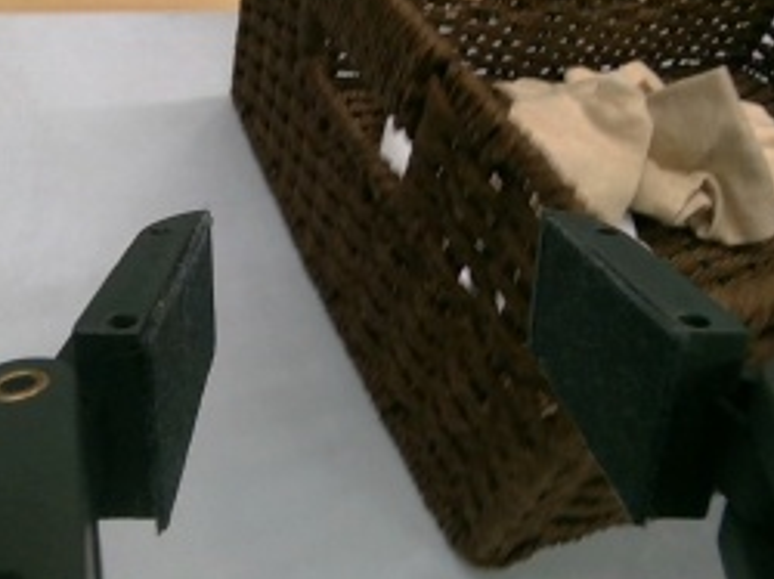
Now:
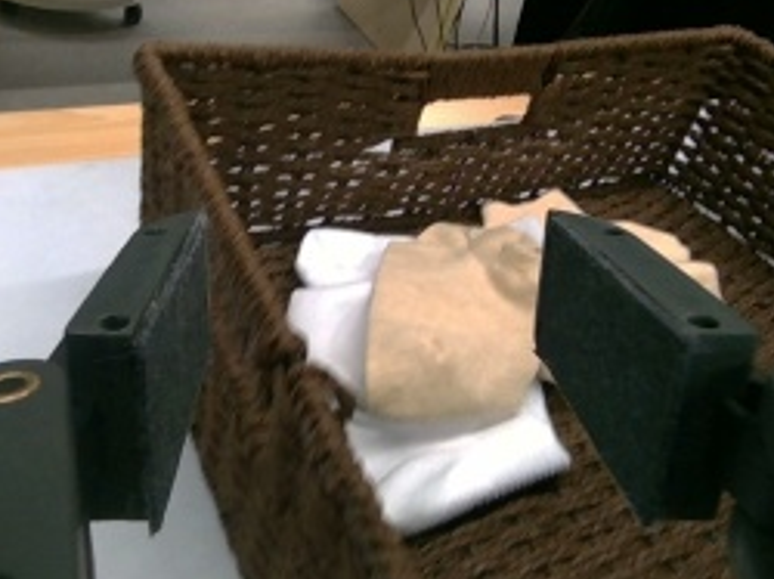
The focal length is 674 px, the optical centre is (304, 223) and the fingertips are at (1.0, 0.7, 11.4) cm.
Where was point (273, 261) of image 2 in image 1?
[360, 102]
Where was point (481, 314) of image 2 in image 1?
[577, 143]
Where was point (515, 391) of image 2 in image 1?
[613, 213]
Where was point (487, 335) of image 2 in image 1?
[584, 159]
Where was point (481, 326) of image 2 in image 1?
[577, 152]
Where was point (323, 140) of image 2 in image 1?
out of view
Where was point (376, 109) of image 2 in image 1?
out of view
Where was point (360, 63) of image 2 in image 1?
out of view
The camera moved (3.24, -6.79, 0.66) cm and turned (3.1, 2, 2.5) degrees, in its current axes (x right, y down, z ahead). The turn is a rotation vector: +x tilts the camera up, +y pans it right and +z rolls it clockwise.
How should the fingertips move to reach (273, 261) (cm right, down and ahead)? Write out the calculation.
Same point in image 1: (360, 102)
Lens distortion: small
Corrected for the turn = (360, 102) rotated by (-3.1, -2, -2.5) degrees = (332, 138)
Disparity in y = 138 - 261 = -123 px
Pixels from centre = 138 - 223 = -85 px
Depth = (focal length · move down - pixels from centre · move ahead) / disparity = (674 · (-6.79) - (-85) · 0.66) / (-123) = (-4576.46 - (-56.1)) / (-123) = -4520.36 / (-123) = 36.8 cm
Right of the camera = (x - centre x) · depth / focal length = (273 - 304) · 36.8 / 674 = -1.7 cm
Down from the camera = (y - centre y) · depth / focal length = (261 - 223) · 36.8 / 674 = 2.1 cm
From the fingertips = (right, down, depth) - fingertips = (-1.7, 2.1, 36.8) - (1.0, 0.7, 11.4) = (-2.7, 1.4, 25.4) cm
If I closed now, would that point be between the fingertips? no
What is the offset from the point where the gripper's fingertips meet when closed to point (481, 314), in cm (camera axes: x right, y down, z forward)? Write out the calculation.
Same point in image 1: (577, 143)
Lens distortion: small
Corrected for the turn = (577, 143) rotated by (-3.1, -2, -2.5) degrees = (546, 170)
Disparity in y = 170 - 314 = -144 px
Pixels from centre = 170 - 223 = -53 px
Depth = (focal length · move down - pixels from centre · move ahead) / disparity = (674 · (-6.79) - (-53) · 0.66) / (-144) = (-4576.46 - (-34.98)) / (-144) = -4541.48 / (-144) = 31.5 cm
Right of the camera = (x - centre x) · depth / focal length = (481 - 304) · 31.5 / 674 = 8.3 cm
Down from the camera = (y - centre y) · depth / focal length = (314 - 223) · 31.5 / 674 = 4.3 cm
From the fingertips = (right, down, depth) - fingertips = (8.3, 4.3, 31.5) - (1.0, 0.7, 11.4) = (7.3, 3.6, 20.1) cm
If I closed now, would that point be between the fingertips? no
